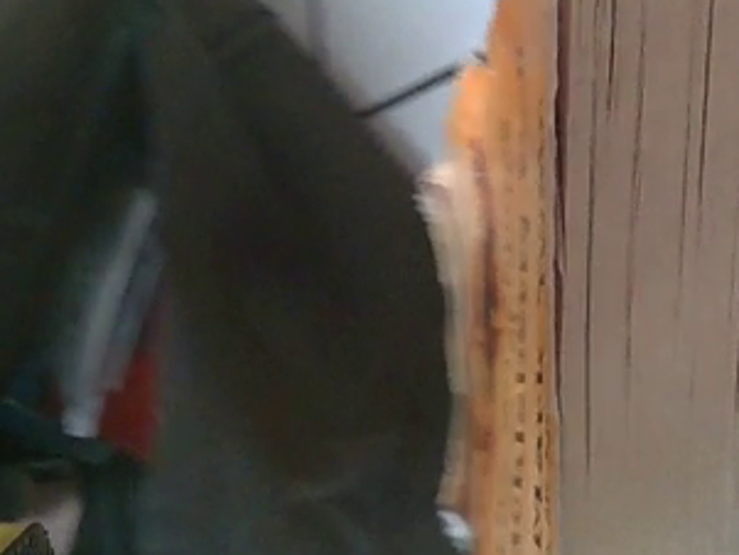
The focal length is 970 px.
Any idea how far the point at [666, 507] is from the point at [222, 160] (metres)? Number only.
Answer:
0.188
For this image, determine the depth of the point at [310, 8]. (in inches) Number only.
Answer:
14.1
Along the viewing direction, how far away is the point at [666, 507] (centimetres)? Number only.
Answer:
9.7
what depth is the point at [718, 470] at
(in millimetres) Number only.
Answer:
97
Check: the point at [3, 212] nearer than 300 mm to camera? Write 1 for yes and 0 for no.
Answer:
1
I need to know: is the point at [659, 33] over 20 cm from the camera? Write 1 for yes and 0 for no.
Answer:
0
